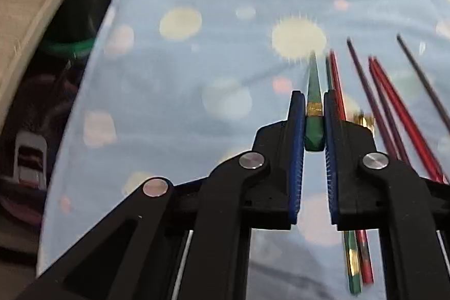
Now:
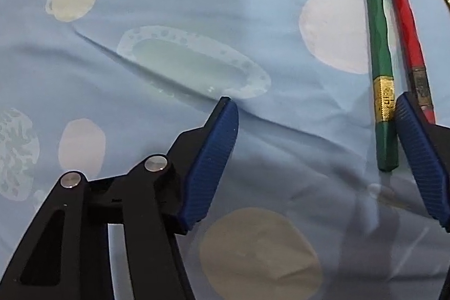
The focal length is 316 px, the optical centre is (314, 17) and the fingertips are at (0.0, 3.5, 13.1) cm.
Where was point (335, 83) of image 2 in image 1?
[317, 251]
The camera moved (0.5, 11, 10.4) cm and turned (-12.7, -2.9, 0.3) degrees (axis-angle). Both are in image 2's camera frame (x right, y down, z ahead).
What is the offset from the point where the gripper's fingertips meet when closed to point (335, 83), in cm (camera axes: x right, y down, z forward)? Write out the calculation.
In image 1: (317, 251)
Lens distortion: too large to triangulate
Depth by eye ≈ 13.2 cm
Right of the camera = (x - centre x) · depth / focal length = (335 - 314) · 13.2 / 316 = 0.9 cm
Down from the camera = (y - centre y) · depth / focal length = (83 - 17) · 13.2 / 316 = 2.8 cm
Offset = (right, down, depth) - fingertips = (0.9, 2.8, 13.2) - (0.0, 3.5, 13.1) = (0.9, -0.7, 0.1) cm
If I closed now, would that point be between the fingertips? yes
